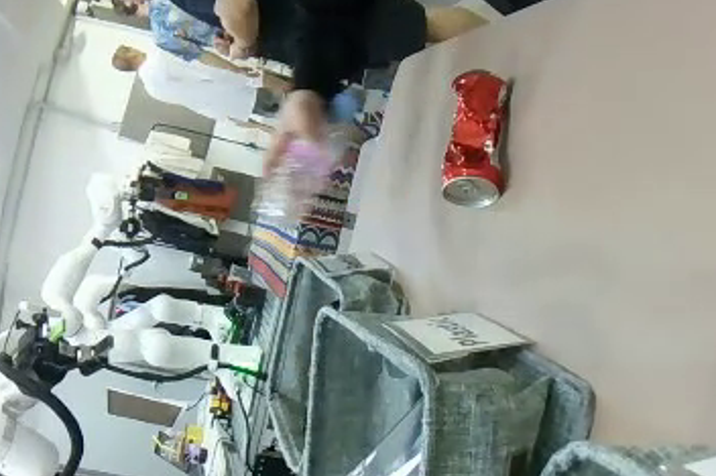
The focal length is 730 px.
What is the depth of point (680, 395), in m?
0.381
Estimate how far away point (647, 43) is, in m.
0.464
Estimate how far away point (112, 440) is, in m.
4.396
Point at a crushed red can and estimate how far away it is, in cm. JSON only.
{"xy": [472, 167], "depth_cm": 62.0}
